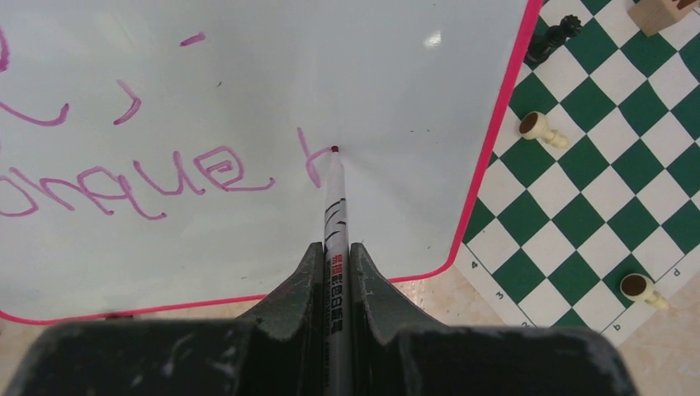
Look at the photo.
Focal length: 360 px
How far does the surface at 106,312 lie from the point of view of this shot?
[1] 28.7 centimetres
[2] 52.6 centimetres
[1] 28.7 centimetres
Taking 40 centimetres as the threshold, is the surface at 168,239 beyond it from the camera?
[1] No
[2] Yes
[1] No
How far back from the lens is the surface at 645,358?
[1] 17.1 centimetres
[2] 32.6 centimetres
[2] 32.6 centimetres
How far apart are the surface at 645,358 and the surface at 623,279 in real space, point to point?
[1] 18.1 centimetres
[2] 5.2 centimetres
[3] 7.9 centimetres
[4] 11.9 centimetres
[3] 7.9 centimetres
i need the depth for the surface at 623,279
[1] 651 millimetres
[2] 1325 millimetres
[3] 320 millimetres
[3] 320 millimetres
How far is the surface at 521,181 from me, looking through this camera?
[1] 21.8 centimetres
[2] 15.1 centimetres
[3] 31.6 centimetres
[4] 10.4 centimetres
[3] 31.6 centimetres
